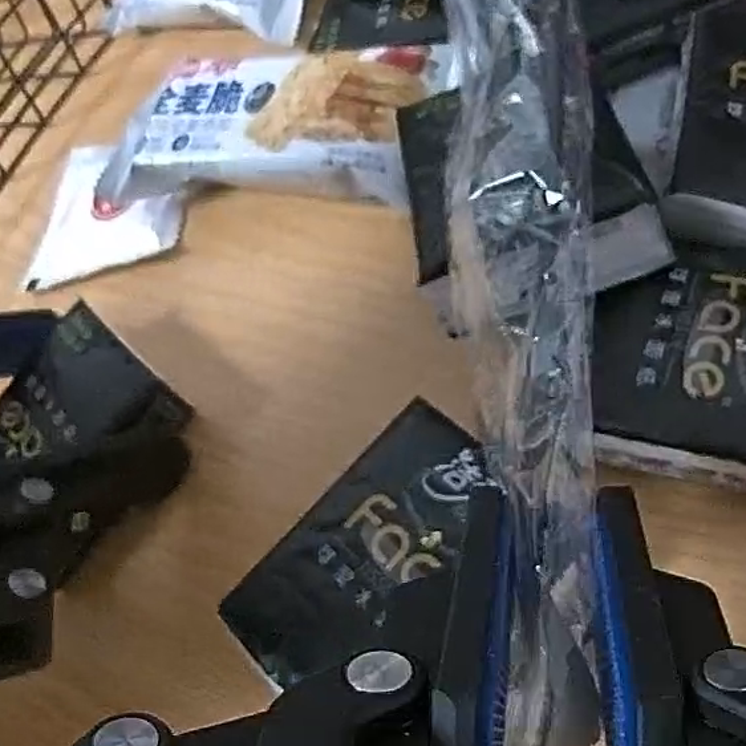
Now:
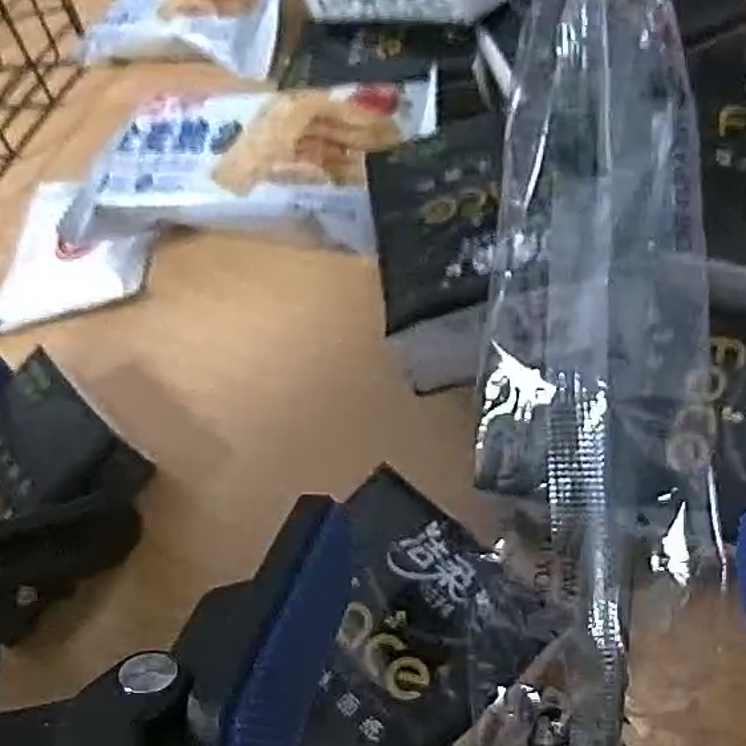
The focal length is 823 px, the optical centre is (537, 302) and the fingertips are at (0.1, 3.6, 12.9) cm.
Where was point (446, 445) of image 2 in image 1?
[480, 381]
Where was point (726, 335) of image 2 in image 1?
[738, 273]
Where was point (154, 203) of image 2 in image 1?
[191, 161]
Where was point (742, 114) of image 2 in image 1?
out of view
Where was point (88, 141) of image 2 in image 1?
[118, 107]
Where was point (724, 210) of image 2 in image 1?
[734, 157]
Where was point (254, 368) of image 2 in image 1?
[291, 315]
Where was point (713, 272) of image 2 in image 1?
[724, 215]
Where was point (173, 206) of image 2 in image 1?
[209, 163]
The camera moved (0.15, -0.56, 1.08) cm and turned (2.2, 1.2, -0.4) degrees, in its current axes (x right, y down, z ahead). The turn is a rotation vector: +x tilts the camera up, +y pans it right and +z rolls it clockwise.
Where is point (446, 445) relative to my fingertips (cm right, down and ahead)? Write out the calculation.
Same point in image 1: (480, 381)
Lens distortion: too large to triangulate
Depth by eye ≈ 17.3 cm
Right of the camera = (x - centre x) × depth / focal length = (446 - 537) × 17.3 / 823 = -1.9 cm
Down from the camera = (y - centre y) × depth / focal length = (445 - 302) × 17.3 / 823 = 3.0 cm
Offset = (right, down, depth) - fingertips = (-1.9, 3.0, 17.3) - (0.1, 3.6, 12.9) = (-2.0, -0.6, 4.4) cm
Between the fingers? no
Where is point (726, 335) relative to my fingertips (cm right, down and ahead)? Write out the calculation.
Same point in image 1: (738, 273)
Lens distortion: small
Corrected for the turn = (738, 273) rotated by (-2.2, -1.2, 0.4) degrees = (720, 306)
Parallax in y = 306 - 335 = -29 px
Pixels from centre = 306 - 302 = 4 px
Depth = (focal length × move down - pixels from centre × move ahead) / parallax = (823 × (-0.56) - 4 × 1.08) / (-29) = (-460.88 - 4.32) / (-29) = -465.2 / (-29) = 16.0 cm
Right of the camera = (x - centre x) × depth / focal length = (726 - 537) × 16.0 / 823 = 3.7 cm
Down from the camera = (y - centre y) × depth / focal length = (335 - 302) × 16.0 / 823 = 0.6 cm
Offset = (right, down, depth) - fingertips = (3.7, 0.6, 16.0) - (0.1, 3.6, 12.9) = (3.6, -3.0, 3.1) cm
Between the fingers? no
